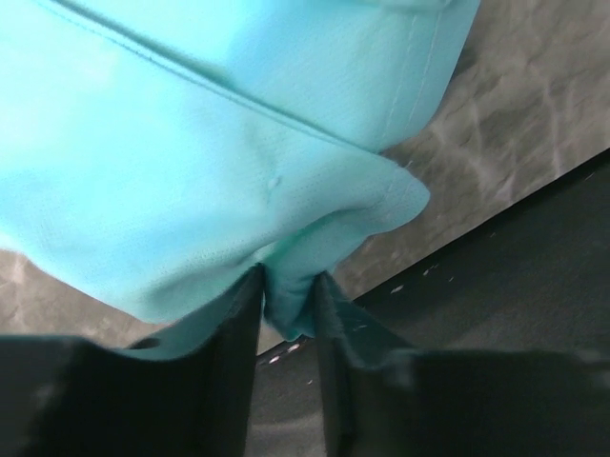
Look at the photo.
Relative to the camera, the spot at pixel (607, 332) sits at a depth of one hundred forty-eight millimetres.
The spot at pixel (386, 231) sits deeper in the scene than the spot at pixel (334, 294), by thirty millimetres.
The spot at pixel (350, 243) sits one hundred thirty-seven millimetres from the camera.
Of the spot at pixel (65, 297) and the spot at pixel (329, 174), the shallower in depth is the spot at pixel (329, 174).
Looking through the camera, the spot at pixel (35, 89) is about one hundred twenty-six millimetres away.
